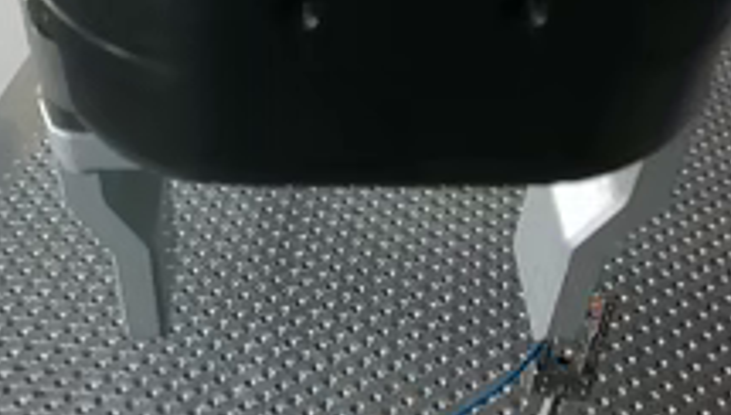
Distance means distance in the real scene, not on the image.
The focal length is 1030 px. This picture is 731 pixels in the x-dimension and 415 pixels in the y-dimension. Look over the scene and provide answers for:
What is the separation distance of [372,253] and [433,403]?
0.488ft

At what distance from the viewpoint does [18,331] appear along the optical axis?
0.675 m

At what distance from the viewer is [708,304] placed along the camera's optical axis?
2.410ft

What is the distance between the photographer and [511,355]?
68.6 cm

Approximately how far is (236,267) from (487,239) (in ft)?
0.620

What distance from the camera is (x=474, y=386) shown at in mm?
662

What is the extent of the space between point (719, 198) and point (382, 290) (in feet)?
0.943

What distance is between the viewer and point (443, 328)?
70.1 centimetres

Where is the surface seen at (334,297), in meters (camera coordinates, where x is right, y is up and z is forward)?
(-0.021, -0.063, 0.720)

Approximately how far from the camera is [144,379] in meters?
0.647

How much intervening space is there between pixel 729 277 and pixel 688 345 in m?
0.084

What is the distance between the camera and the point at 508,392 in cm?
65.8

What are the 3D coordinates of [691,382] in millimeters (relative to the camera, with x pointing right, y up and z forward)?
(207, -112, 675)

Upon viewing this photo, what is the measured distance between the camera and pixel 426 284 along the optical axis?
736mm

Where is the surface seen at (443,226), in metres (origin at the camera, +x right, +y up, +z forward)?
(0.059, -0.014, 0.789)

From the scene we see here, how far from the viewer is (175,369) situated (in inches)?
25.82

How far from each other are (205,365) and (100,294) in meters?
0.103
